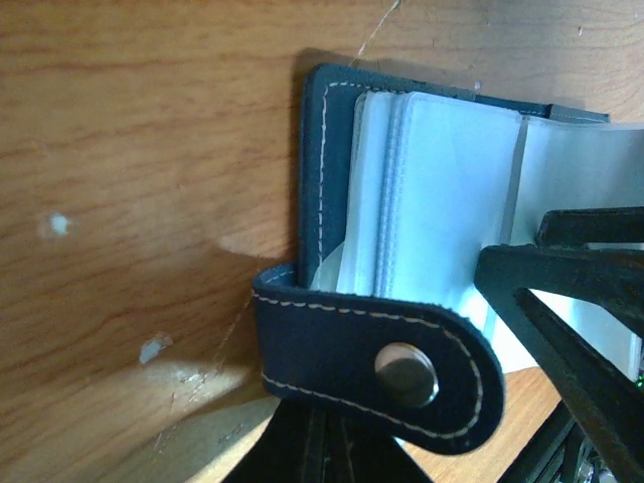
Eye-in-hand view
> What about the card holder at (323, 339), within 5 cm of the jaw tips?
yes
